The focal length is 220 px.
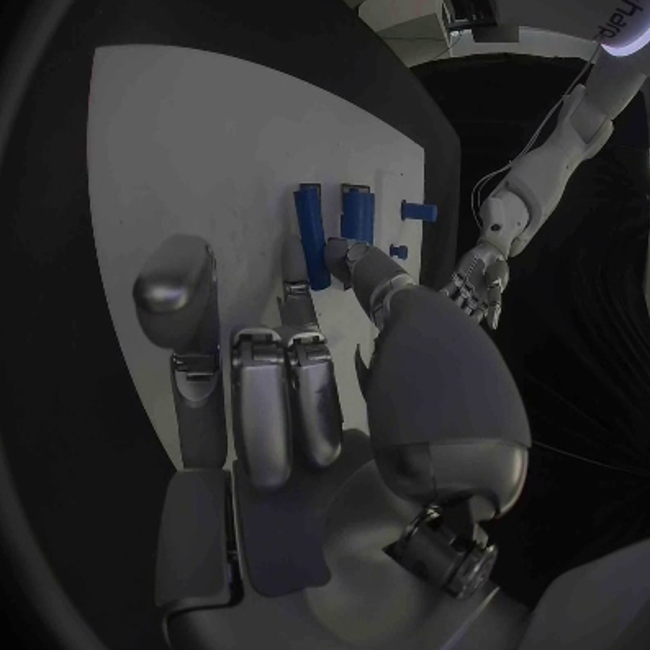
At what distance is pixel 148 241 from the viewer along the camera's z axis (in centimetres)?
8.3

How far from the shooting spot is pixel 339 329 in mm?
209

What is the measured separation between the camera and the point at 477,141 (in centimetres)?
84.4

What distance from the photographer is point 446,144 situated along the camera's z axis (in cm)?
37.5

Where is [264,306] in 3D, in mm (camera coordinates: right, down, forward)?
(-39, -9, 142)

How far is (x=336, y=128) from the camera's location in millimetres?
150

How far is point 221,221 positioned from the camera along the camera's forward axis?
0.108m

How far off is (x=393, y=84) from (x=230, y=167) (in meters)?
0.232

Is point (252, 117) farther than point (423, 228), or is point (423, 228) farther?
point (423, 228)

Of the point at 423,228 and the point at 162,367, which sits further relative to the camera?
the point at 423,228

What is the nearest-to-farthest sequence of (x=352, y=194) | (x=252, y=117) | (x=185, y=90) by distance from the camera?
(x=185, y=90) < (x=252, y=117) < (x=352, y=194)

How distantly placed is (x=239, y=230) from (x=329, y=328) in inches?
4.19

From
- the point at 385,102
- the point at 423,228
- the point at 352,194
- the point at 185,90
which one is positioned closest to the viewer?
the point at 185,90

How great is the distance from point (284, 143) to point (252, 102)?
3.0cm

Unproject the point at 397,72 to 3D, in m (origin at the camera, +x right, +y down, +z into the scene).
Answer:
(0.086, -0.255, 0.196)

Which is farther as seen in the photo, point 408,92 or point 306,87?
point 408,92

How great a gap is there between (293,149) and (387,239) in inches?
5.46

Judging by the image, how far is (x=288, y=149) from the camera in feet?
0.416

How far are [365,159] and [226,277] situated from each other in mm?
155

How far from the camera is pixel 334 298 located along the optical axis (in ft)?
0.636

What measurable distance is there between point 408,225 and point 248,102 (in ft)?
0.773

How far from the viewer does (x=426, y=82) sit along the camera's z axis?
0.928 metres

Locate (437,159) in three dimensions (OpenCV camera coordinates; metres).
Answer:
(0.216, -0.255, 0.342)
